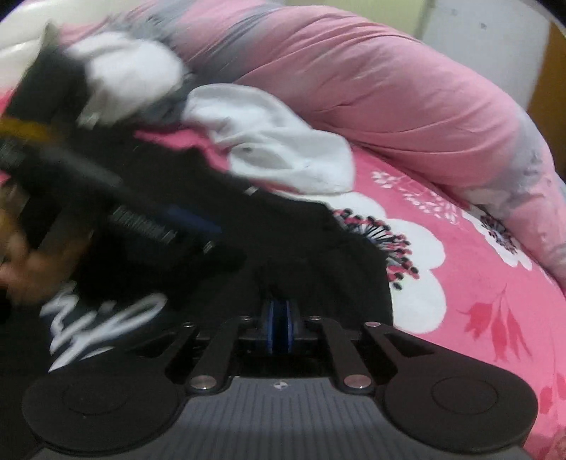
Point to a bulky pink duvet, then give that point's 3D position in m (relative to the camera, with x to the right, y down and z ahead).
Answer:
[389,88], at (0.187, -0.267, 0.373)

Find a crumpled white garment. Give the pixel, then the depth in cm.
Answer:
(276, 149), 32.5 cm

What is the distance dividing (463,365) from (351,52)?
48.4 centimetres

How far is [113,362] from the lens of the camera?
0.185ft

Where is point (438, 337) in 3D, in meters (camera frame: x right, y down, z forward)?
(0.144, 0.086, 0.201)

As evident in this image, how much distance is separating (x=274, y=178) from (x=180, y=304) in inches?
7.84

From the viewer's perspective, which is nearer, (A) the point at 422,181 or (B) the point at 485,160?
(B) the point at 485,160

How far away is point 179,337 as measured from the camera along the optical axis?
0.257 feet

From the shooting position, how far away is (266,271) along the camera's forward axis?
191 mm

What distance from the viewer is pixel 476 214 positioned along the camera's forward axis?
0.46 metres

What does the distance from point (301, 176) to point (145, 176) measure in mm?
184

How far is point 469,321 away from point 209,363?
0.28m

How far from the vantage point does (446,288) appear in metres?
0.26

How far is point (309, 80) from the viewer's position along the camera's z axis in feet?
1.40

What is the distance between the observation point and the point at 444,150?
0.40m

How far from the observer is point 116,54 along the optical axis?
0.30m

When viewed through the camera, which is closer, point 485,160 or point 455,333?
point 455,333

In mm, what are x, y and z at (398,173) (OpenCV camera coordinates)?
(223, -132, 454)

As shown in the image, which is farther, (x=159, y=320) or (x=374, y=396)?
(x=159, y=320)
